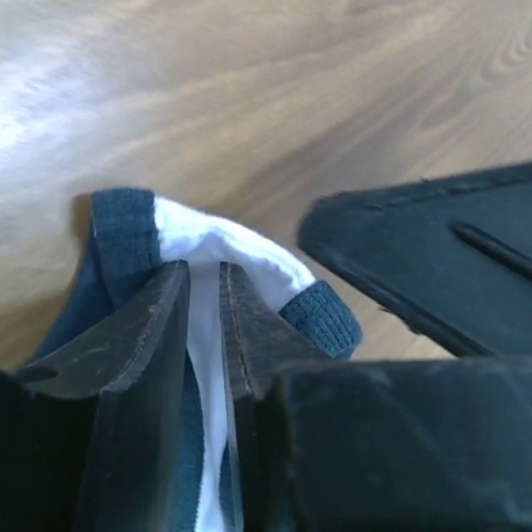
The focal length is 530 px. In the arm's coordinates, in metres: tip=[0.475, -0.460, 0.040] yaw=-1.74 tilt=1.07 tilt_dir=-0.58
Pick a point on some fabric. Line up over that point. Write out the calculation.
Fabric: pixel (143, 230)
Spot straight below the gripper: (202, 271)
Offset right in the picture ≈ -0.016 m
Offset up in the picture ≈ 0.011 m
Picture right, in the arm's axes = (cos(yaw), sin(yaw)) = (cos(-1.74), sin(-1.74)) = (-0.168, -0.986)
Picture up, in the arm's axes = (-sin(yaw), cos(yaw)) = (0.986, -0.168)
Move = offset right · picture right + offset up · picture up = -0.016 · (-0.168, -0.986) + 0.011 · (0.986, -0.168) = (0.014, 0.014) m
Goal = tip + move = (0.475, -0.460) + (0.014, 0.014) = (0.489, -0.446) m
Length of the move = √(0.014² + 0.014²) = 0.01980 m
Lined up to begin with (within 0.02 m)? 0.01980 < 0.02, so yes
